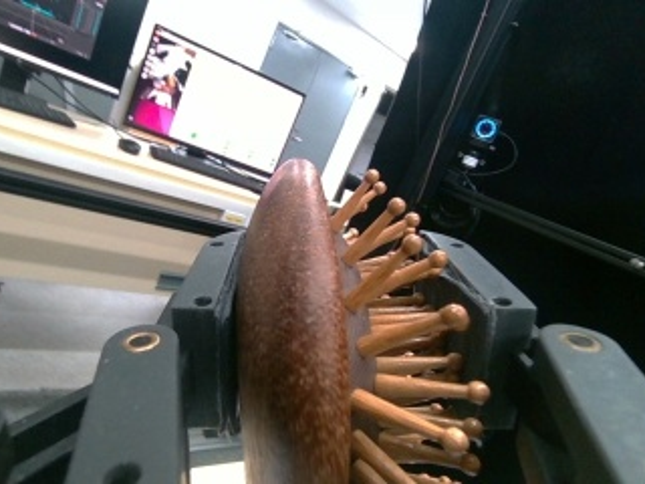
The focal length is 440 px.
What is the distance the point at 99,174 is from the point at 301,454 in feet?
4.06

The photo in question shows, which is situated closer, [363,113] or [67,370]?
[67,370]

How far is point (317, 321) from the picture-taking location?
0.07 meters

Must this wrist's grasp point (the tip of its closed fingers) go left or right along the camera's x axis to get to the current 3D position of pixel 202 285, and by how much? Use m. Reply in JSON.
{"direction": "left", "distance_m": 0.025}

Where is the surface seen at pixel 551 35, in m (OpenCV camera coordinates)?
(0.649, -0.590, 1.292)

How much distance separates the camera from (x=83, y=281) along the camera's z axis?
4.233 ft

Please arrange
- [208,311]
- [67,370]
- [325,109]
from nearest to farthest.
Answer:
1. [208,311]
2. [67,370]
3. [325,109]

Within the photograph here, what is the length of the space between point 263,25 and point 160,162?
3126mm

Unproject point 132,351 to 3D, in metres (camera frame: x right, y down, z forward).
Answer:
(-0.031, 0.018, 0.068)

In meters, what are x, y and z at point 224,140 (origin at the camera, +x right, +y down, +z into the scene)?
(-0.379, -0.393, 1.663)

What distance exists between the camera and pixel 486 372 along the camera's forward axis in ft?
0.28

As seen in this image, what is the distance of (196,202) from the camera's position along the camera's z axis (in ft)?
4.33

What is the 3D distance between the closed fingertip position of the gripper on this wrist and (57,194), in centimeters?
92.9

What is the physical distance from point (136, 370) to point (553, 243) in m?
1.33

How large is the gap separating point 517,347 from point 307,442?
4.4 centimetres

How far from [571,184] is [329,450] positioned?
1.35 metres

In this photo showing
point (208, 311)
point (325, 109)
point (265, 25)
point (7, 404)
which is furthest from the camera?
point (325, 109)

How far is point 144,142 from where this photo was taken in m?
1.52

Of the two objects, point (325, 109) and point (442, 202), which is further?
point (325, 109)

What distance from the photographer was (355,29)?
453.9 cm

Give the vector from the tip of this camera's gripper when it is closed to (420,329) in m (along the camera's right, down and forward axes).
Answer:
(0.018, 0.010, -0.025)

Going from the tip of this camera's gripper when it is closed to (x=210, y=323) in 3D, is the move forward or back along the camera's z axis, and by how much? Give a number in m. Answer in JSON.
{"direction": "back", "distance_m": 0.036}

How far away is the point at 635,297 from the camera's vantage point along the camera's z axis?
1065 mm

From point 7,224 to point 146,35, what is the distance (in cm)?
76.6

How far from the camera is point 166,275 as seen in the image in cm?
143.2

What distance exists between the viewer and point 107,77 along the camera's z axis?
1426 mm

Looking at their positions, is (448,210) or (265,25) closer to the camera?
(448,210)
